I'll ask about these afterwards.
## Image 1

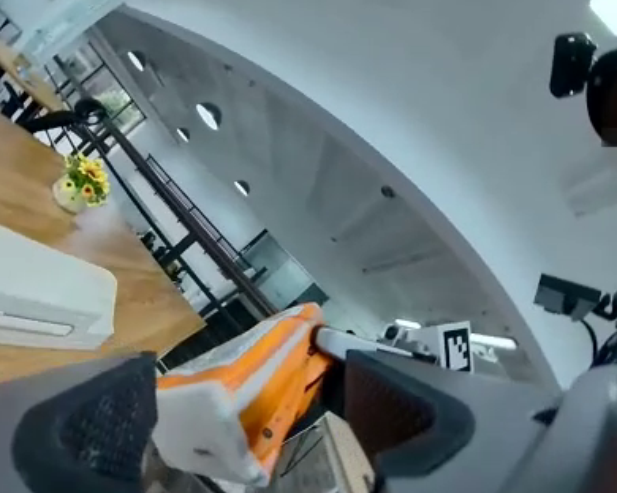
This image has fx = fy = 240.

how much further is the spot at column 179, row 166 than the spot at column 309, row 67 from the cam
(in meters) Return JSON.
{"estimate_m": 4.49}
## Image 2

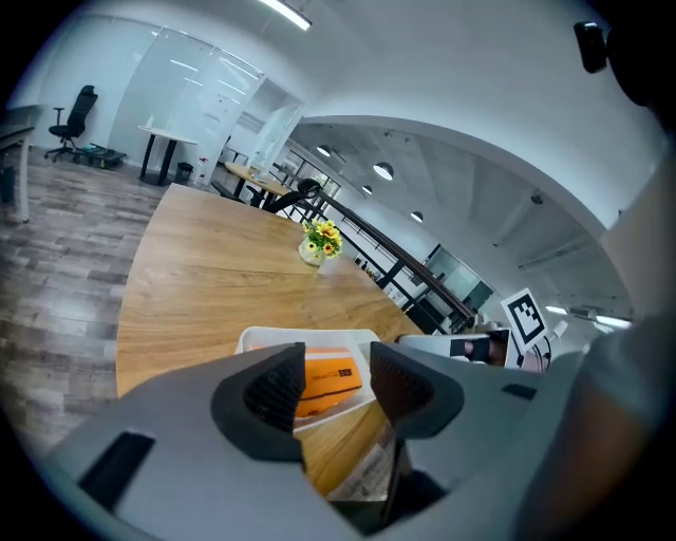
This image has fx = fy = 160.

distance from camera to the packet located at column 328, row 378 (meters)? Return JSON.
{"estimate_m": 0.18}
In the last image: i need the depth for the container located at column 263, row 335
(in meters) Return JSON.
{"estimate_m": 0.17}
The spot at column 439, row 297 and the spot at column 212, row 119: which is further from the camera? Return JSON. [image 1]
{"estimate": "spot at column 439, row 297"}
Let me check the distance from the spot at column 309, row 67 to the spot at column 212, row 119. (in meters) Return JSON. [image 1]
{"estimate_m": 2.23}
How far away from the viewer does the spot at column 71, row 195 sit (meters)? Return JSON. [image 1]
{"estimate_m": 0.45}
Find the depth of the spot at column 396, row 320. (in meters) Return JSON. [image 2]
{"estimate_m": 0.68}
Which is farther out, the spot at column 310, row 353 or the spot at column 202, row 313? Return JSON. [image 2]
{"estimate": "spot at column 202, row 313"}
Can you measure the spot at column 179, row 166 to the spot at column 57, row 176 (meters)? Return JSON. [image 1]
{"estimate_m": 6.50}
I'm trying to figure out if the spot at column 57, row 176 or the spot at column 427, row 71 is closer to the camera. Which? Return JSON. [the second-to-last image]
{"estimate": "spot at column 57, row 176"}
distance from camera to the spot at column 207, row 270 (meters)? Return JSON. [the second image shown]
{"estimate_m": 0.30}
